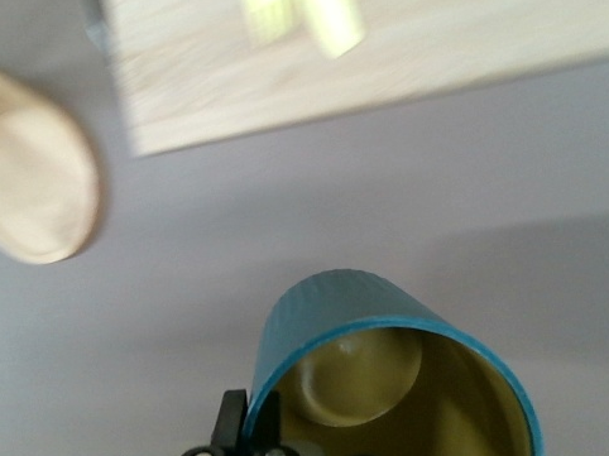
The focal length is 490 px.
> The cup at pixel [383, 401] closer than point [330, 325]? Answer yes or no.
no
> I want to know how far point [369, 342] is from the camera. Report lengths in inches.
8.3 inches
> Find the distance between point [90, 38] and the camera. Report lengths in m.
0.357 metres
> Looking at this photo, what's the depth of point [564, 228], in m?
0.277 metres
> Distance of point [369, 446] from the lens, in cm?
20.2 centimetres
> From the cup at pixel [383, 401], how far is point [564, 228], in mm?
148 millimetres
